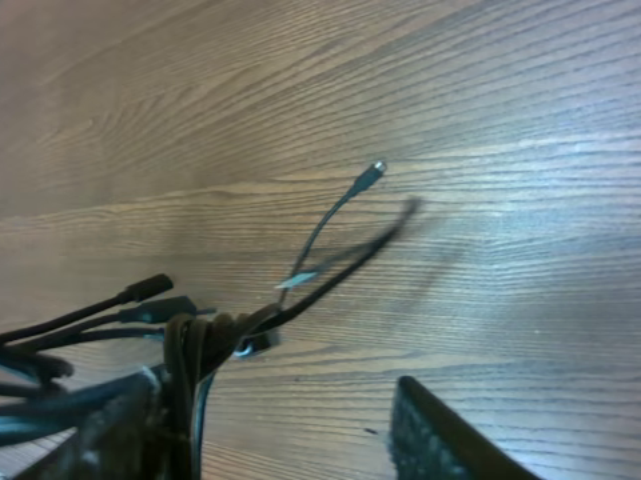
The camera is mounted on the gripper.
The estimated depth of the spot at pixel column 22, row 248 from the camera is 26.0 inches.
The estimated depth of the spot at pixel column 295, row 310 from the camera is 16.6 inches.
The estimated depth of the spot at pixel column 347, row 290 from the camera is 15.6 inches.
The estimated depth of the spot at pixel column 251, row 100 from the camera is 17.6 inches.
